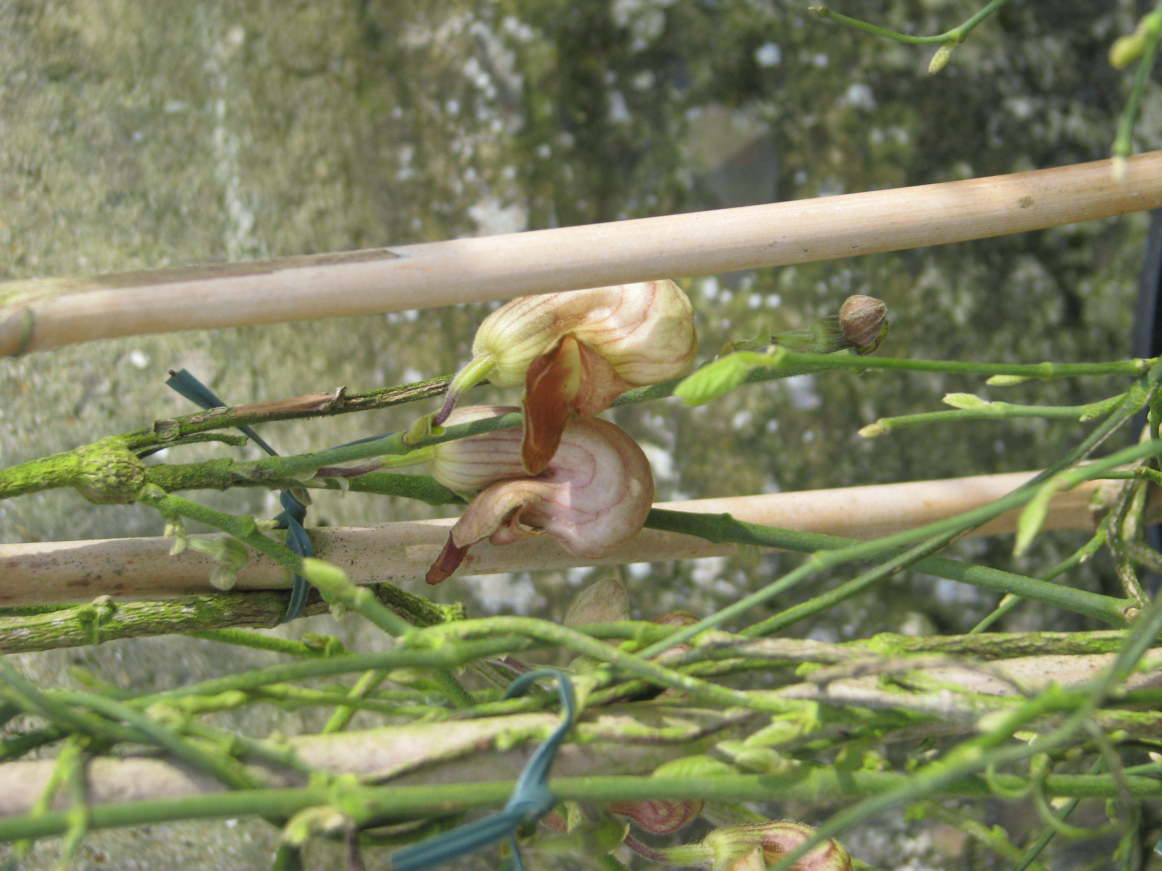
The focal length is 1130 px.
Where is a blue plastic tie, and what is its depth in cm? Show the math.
Pixel: (286, 497)
Edges: (184, 369), (309, 590)
Size in pixels = √((309 - 184)² + (590 - 369)²) = 254 px
Physical size ≈ 4.3 cm
Distance from the camera = focal length × physical size / size in pixels = 1130 × 4.3 / 254 = 19.1 cm
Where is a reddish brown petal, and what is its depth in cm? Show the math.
Pixel: (563, 396)
Edges: (524, 468), (592, 348)
Size in pixels = √((592 - 524)² + (468 - 348)²) = 138 px
Physical size ≈ 2.2 cm
Distance from the camera = focal length × physical size / size in pixels = 1130 × 2.2 / 138 = 18.0 cm
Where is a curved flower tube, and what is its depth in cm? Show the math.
Pixel: (579, 354)
Edges: (432, 419), (692, 312)
Size in pixels = √((692 - 432)² + (419 - 312)²) = 281 px
Physical size ≈ 4.7 cm
Distance from the camera = focal length × physical size / size in pixels = 1130 × 4.7 / 281 = 18.9 cm
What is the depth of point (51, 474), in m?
0.182
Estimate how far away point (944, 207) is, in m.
0.177
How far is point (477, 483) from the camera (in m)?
0.195
